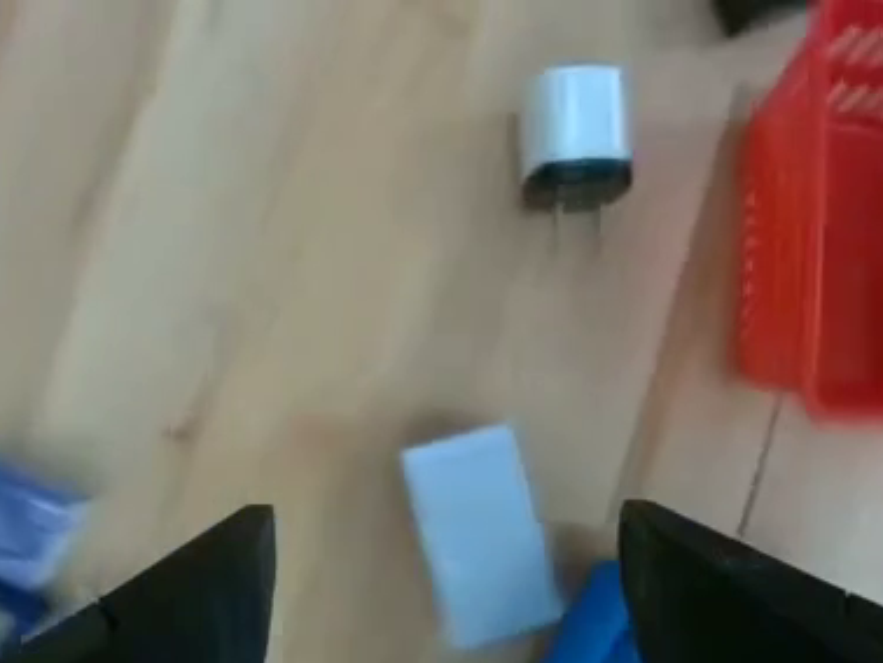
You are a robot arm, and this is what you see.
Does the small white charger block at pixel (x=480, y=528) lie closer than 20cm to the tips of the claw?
Yes
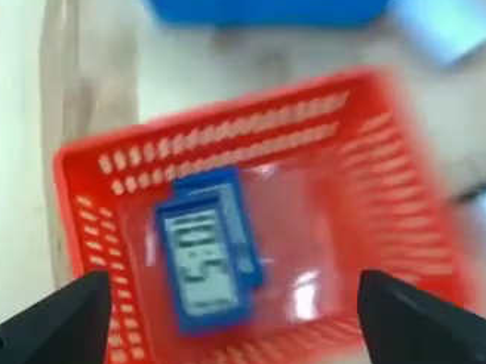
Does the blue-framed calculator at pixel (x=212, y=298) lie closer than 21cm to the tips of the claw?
Yes
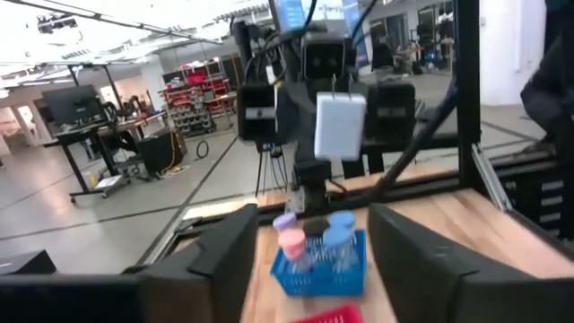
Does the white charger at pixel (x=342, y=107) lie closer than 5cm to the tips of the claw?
No
